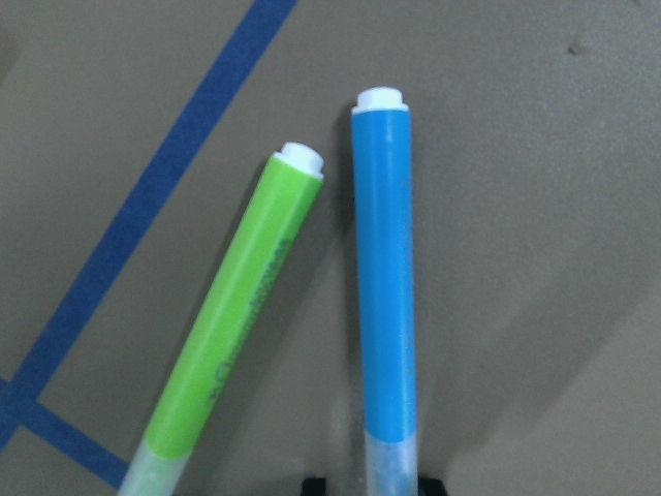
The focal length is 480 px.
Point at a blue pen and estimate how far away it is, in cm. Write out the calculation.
Pixel: (379, 116)
Opposite edges: (359, 292), (412, 291)
Apparent size = √((412 - 359)² + (292 - 291)²) = 53 px
Real size ≈ 1.4 cm
Depth = focal length × real size / apparent size = 480 × 1.4 / 53 = 12.7 cm
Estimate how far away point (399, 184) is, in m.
0.126
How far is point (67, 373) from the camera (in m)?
0.153
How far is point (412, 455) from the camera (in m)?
0.141
